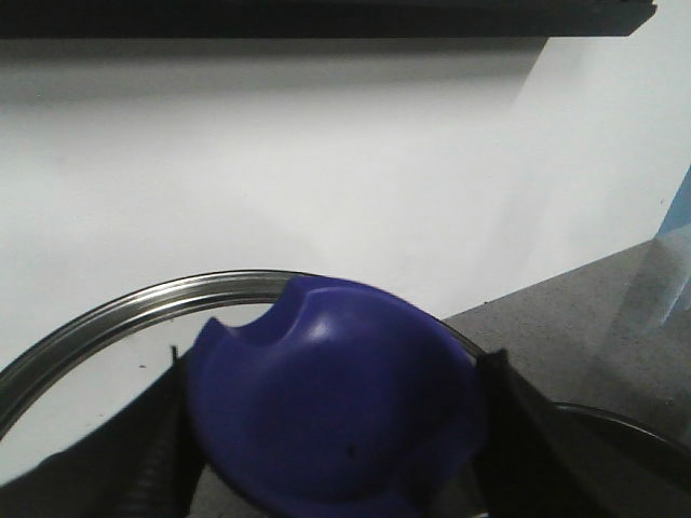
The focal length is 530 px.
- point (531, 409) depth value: 3 inches
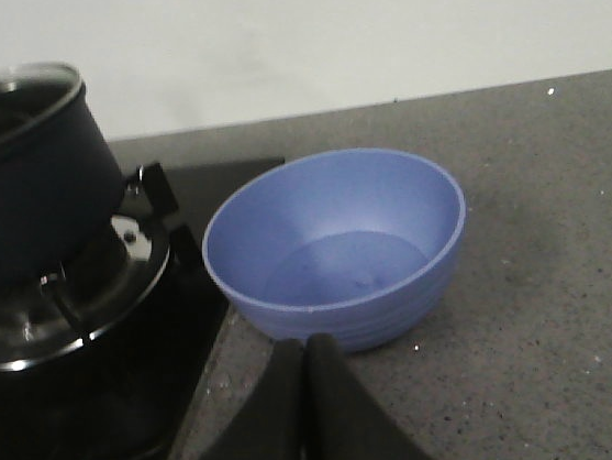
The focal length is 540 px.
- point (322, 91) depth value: 24 inches
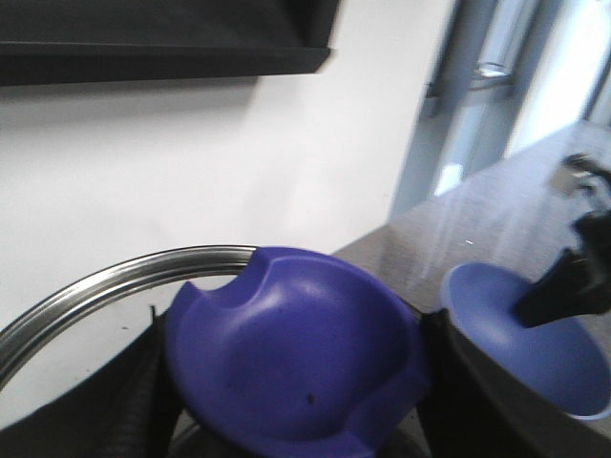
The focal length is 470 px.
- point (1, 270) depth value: 13 inches
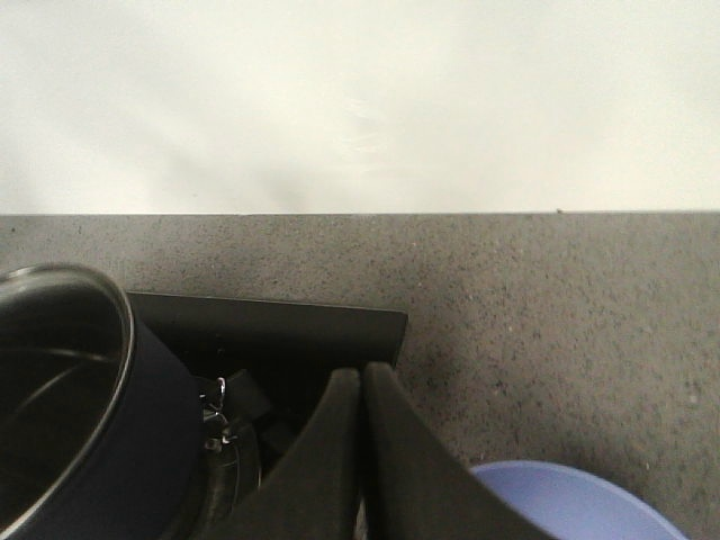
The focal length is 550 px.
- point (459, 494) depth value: 3 inches
